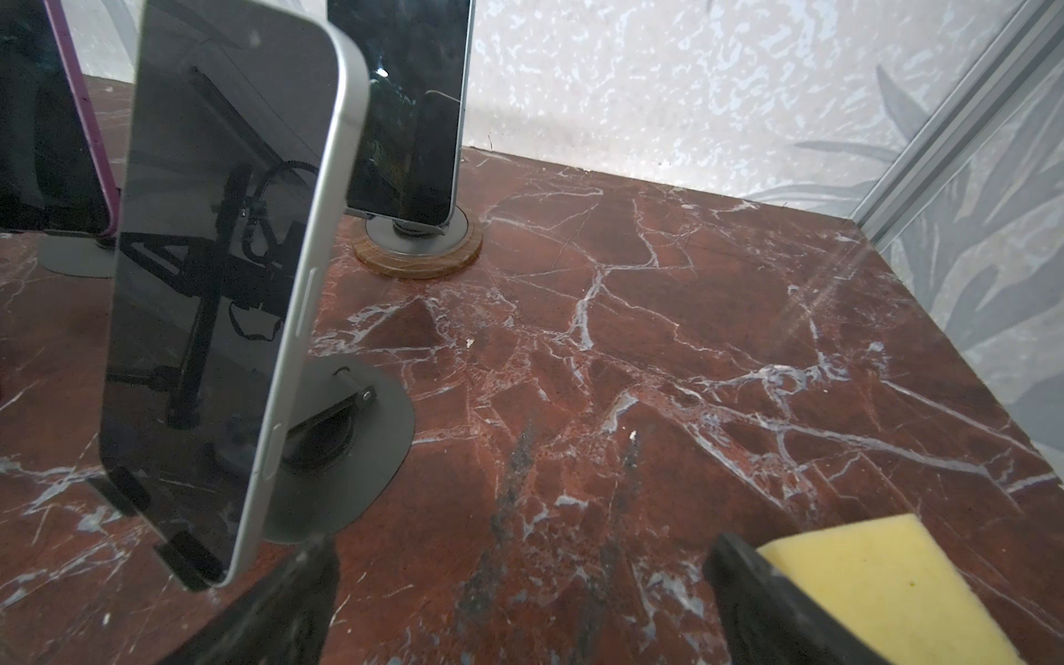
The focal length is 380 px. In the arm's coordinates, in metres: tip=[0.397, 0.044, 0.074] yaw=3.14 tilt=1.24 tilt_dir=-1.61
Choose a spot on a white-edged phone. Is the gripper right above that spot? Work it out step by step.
White-edged phone: pixel (252, 79)
Where the gripper would land: (496, 607)
Offset right in the picture ≈ -0.066 m
Offset up in the picture ≈ 0.069 m
Picture right, in the arm's axes = (cos(yaw), sin(yaw)) = (cos(3.14), sin(3.14)) = (-1.000, 0.002)
Picture up, in the arm's axes = (-sin(yaw), cos(yaw)) = (-0.002, -1.000)
Move = offset right × picture right + offset up × picture up = -0.066 × (-1.000, 0.002) + 0.069 × (-0.002, -1.000) = (0.066, -0.069) m
New position = tip + move = (0.397, 0.044) + (0.066, -0.069) = (0.463, -0.025) m
Length of the move = √(0.066² + (-0.069)²) = 0.095 m
Lined up (within 0.02 m)? 0.095 ≥ 0.02, so no
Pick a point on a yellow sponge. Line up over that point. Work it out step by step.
Yellow sponge: pixel (873, 569)
Where the gripper would land: (496, 607)
Offset right in the picture ≈ 0.146 m
Offset up in the picture ≈ 0.009 m
Picture right, in the arm's axes = (cos(yaw), sin(yaw)) = (cos(3.14), sin(3.14)) = (-1.000, 0.002)
Picture up, in the arm's axes = (-sin(yaw), cos(yaw)) = (-0.002, -1.000)
Move = offset right × picture right + offset up × picture up = 0.146 × (-1.000, 0.002) + 0.009 × (-0.002, -1.000) = (-0.146, -0.009) m
New position = tip + move = (0.397, 0.044) + (-0.146, -0.009) = (0.251, 0.035) m
Length of the move = √((-0.146)² + (-0.009)²) = 0.146 m
Lined up already (within 0.02 m)? 0.146 ≥ 0.02, so no
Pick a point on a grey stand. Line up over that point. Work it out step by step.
Grey stand: pixel (83, 255)
Where the gripper would land: (496, 607)
Offset right in the picture ≈ -0.257 m
Offset up in the picture ≈ 0.164 m
Picture right, in the arm's axes = (cos(yaw), sin(yaw)) = (cos(3.14), sin(3.14)) = (-1.000, 0.002)
Picture up, in the arm's axes = (-sin(yaw), cos(yaw)) = (-0.002, -1.000)
Move = offset right × picture right + offset up × picture up = -0.257 × (-1.000, 0.002) + 0.164 × (-0.002, -1.000) = (0.257, -0.165) m
New position = tip + move = (0.397, 0.044) + (0.257, -0.165) = (0.654, -0.121) m
Length of the move = √(0.257² + (-0.165)²) = 0.305 m
Lined up already (within 0.02 m)? 0.305 ≥ 0.02, so no
